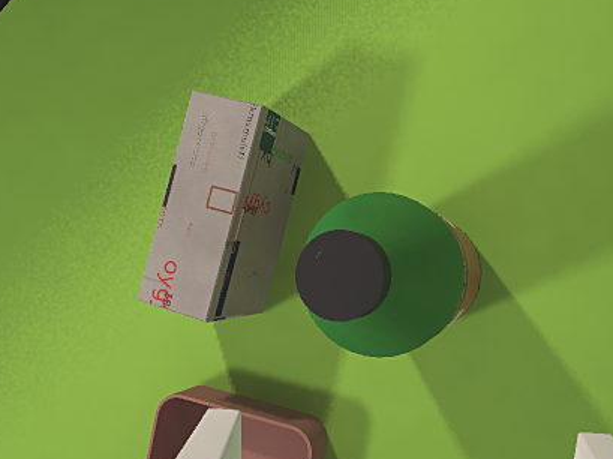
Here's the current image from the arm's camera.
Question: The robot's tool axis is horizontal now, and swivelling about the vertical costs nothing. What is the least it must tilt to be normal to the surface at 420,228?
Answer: 29 deg

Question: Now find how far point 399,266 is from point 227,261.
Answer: 14.5 cm

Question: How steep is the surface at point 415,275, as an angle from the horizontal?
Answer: 61 deg

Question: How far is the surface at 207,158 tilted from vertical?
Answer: 90 deg

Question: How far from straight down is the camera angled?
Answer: 20 deg

